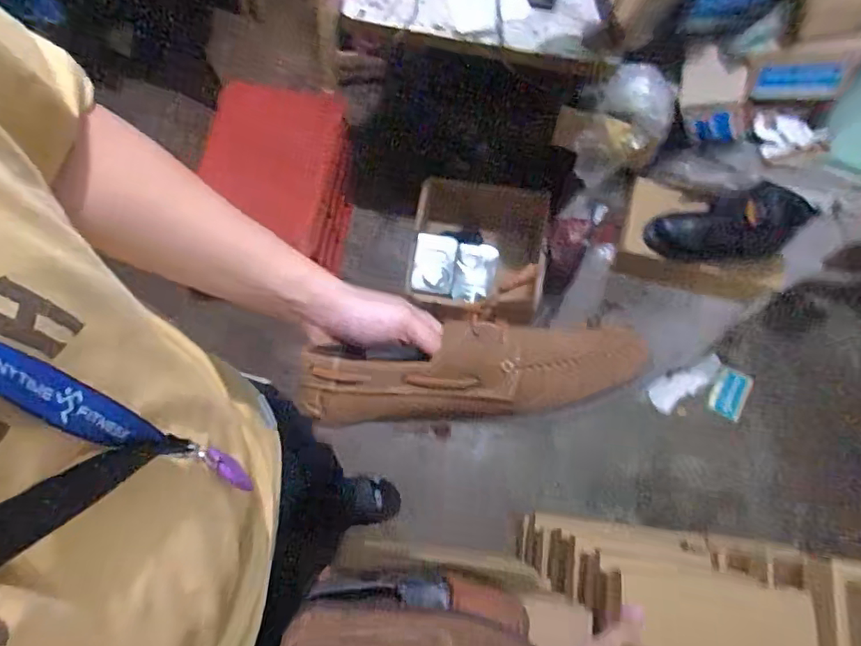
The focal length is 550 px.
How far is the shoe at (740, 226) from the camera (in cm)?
104.4
